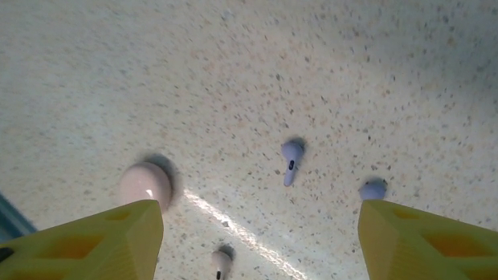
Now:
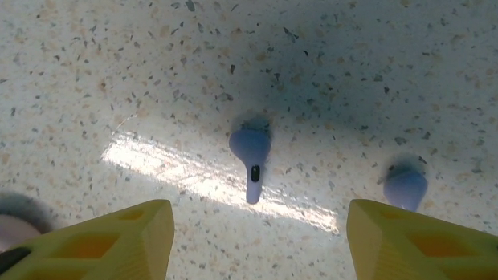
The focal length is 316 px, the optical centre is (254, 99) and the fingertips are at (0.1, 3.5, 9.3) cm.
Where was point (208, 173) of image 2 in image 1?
[266, 165]
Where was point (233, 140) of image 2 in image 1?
[283, 147]
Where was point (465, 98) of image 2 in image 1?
[412, 150]
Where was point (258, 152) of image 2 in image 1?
[295, 155]
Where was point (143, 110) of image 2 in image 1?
[241, 123]
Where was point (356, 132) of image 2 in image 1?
[350, 158]
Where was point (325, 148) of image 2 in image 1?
[332, 163]
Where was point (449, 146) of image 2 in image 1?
[401, 177]
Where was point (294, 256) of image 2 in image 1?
[303, 227]
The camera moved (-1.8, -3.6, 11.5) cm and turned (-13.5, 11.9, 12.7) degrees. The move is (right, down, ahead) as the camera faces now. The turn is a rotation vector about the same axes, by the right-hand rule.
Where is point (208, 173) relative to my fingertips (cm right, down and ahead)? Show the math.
Match in image 1: (266, 165)
Lens distortion: small
Without the rotation = (266, 165) rotated by (13.5, -11.9, -12.7) degrees = (206, 93)
Parallax in y = 93 − 173 = -80 px
Pixels from centre = 93 − 99 = -6 px
Depth = (focal length × move down − pixels from centre × move ahead) ÷ parallax = (316 × (-3.6) − (-6) × 11.5) ÷ (-80) = (-1137.6 − (-69)) ÷ (-80) = -1068.6 ÷ (-80) = 13.4 cm
Right of the camera = (x − centre x) × depth ÷ focal length = (208 − 254) × 13.4 ÷ 316 = -2.0 cm
Down from the camera = (y − centre y) × depth ÷ focal length = (173 − 99) × 13.4 ÷ 316 = 3.1 cm
Offset = (right, down, depth) − fingertips = (-2.0, 3.1, 13.4) − (0.1, 3.5, 9.3) = (-2.1, -0.4, 4.1) cm
Between the fingers? no
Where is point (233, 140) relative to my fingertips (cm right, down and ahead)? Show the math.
Match in image 1: (283, 147)
Lens distortion: small
Without the rotation = (283, 147) rotated by (13.5, -11.9, -12.7) degrees = (219, 72)
Parallax in y = 72 − 140 = -68 px
Pixels from centre = 72 − 99 = -27 px
Depth = (focal length × move down − pixels from centre × move ahead) ÷ parallax = (316 × (-3.6) − (-27) × 11.5) ÷ (-68) = (-1137.6 − (-310.5)) ÷ (-68) = -827.1 ÷ (-68) = 12.2 cm
Right of the camera = (x − centre x) × depth ÷ focal length = (233 − 254) × 12.2 ÷ 316 = -0.8 cm
Down from the camera = (y − centre y) × depth ÷ focal length = (140 − 99) × 12.2 ÷ 316 = 1.6 cm
Offset = (right, down, depth) − fingertips = (-0.8, 1.6, 12.2) − (0.1, 3.5, 9.3) = (-0.9, -1.9, 2.9) cm
Between the fingers? no
